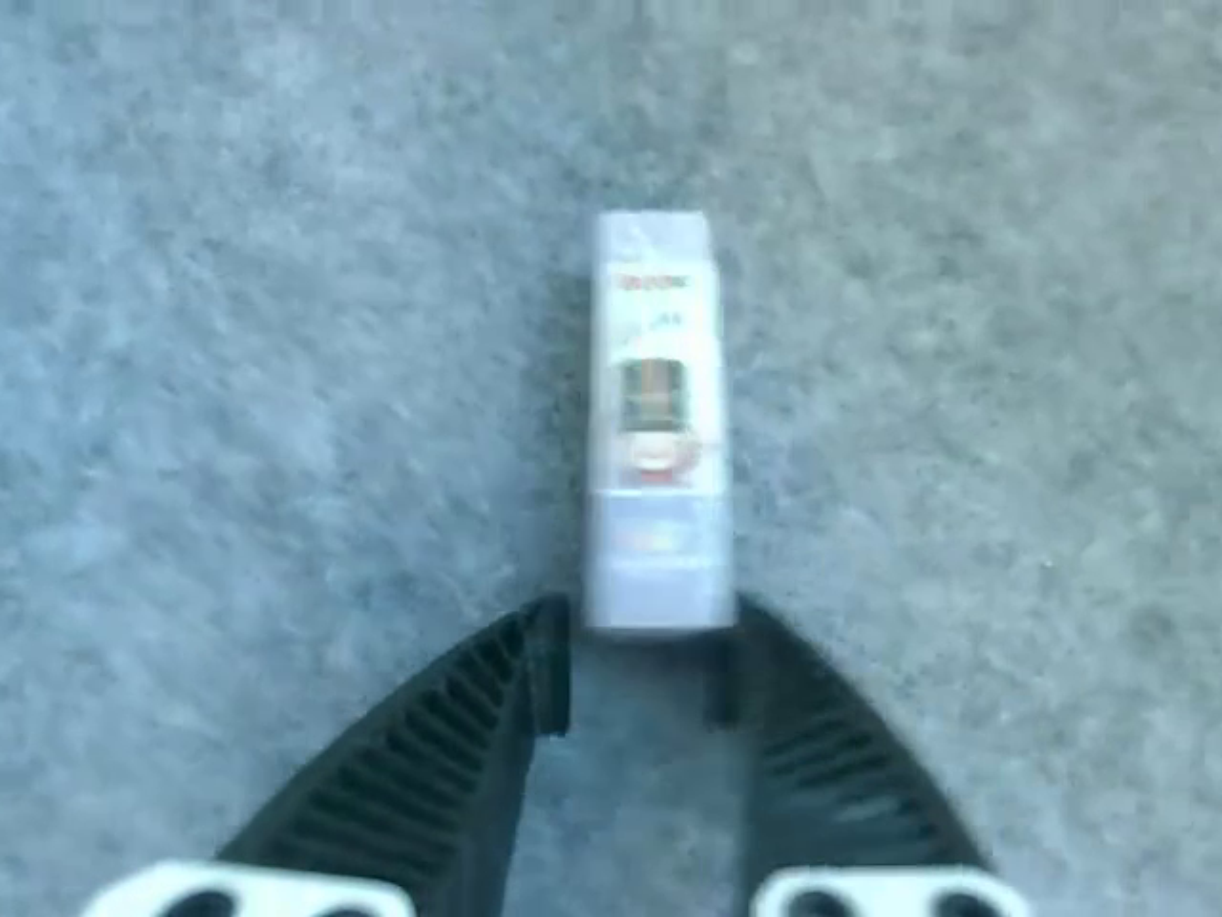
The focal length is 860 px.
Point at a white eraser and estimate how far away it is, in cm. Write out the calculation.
Location: (659, 539)
Edges: (659, 213), (659, 635)
Size in pixels = 635 − 213 = 422 px
Real size ≈ 6.5 cm
Distance from the camera = focal length × real size ÷ size in pixels = 860 × 6.5 ÷ 422 = 13.2 cm
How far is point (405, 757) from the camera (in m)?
0.094
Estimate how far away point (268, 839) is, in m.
0.081
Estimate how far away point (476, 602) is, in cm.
13.2
